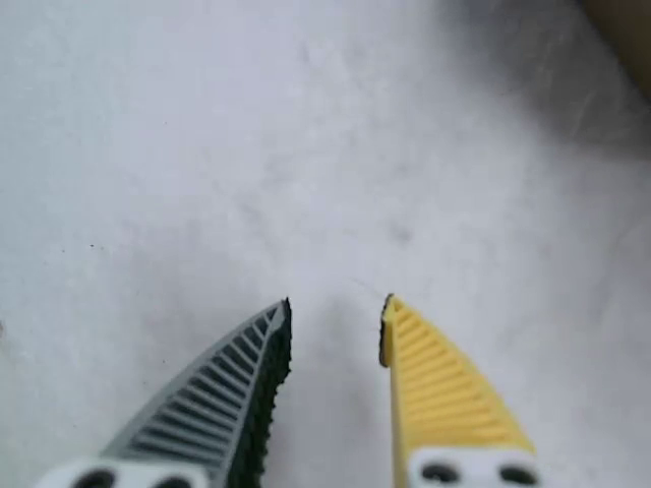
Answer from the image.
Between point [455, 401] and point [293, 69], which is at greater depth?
Point [293, 69].

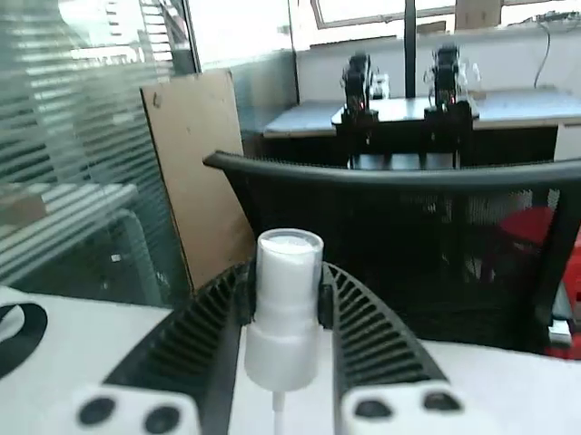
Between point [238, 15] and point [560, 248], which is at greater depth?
Point [238, 15].

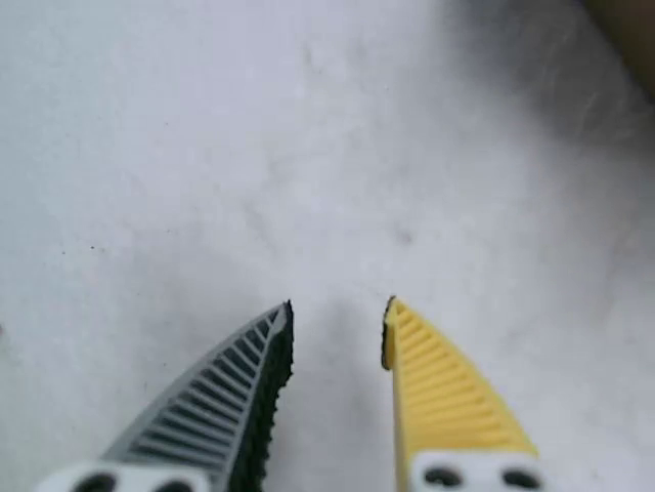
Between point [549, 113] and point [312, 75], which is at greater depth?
Point [312, 75].

